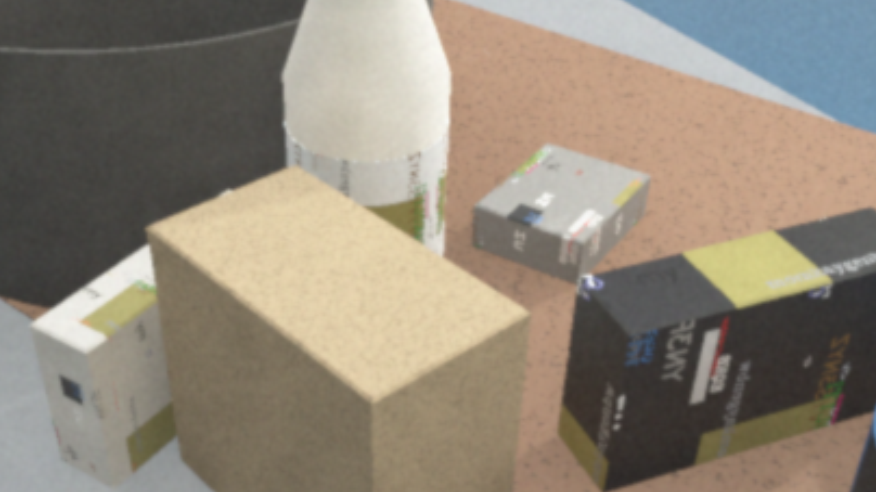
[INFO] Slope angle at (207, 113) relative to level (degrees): 87
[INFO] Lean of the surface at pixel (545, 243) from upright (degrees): 1
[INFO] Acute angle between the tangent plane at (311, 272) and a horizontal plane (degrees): 0
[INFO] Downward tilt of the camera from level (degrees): 34
